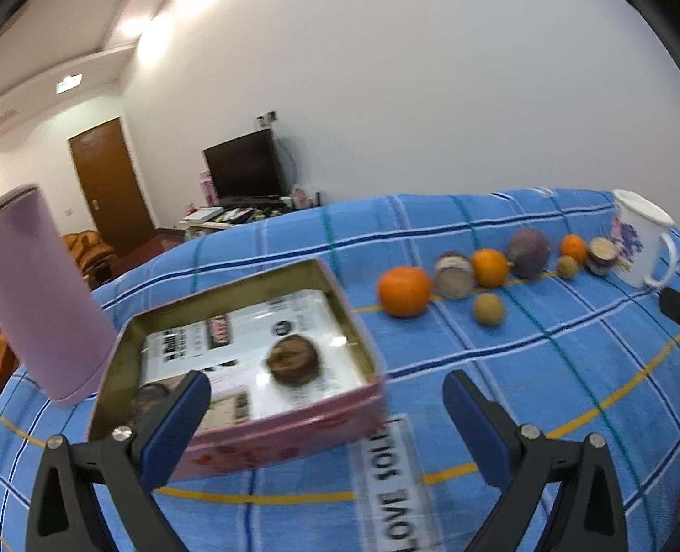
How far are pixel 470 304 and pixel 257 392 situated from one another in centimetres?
19.4

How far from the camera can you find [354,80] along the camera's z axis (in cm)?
115.4

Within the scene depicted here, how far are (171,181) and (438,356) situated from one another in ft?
11.241

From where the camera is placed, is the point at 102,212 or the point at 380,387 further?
the point at 102,212

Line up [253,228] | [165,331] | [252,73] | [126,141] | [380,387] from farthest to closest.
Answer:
1. [126,141]
2. [252,73]
3. [253,228]
4. [165,331]
5. [380,387]

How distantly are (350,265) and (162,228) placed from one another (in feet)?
13.982

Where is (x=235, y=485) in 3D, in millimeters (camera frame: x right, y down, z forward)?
(-61, 123, 123)

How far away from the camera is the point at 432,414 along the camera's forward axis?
0.150m

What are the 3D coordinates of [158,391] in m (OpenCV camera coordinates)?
(-0.131, 0.082, 0.158)

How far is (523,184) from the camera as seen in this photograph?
981 mm

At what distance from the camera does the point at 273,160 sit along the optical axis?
1.536m

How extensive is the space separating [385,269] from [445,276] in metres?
0.065

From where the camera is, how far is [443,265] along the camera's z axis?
0.235 metres

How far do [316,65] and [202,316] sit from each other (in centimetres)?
152.3

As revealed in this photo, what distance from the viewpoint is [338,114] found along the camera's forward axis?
4.309ft

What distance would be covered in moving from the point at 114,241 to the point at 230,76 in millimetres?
3054

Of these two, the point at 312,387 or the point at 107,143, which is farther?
the point at 107,143

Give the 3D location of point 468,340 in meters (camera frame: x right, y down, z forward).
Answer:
(0.100, 0.048, 0.196)

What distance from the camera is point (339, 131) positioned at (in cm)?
136.3

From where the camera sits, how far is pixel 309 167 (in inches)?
62.83

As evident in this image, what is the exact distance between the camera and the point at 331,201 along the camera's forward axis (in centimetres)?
164.2

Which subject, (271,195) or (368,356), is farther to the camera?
(271,195)

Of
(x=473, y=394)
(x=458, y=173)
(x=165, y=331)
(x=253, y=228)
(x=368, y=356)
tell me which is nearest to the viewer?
(x=473, y=394)
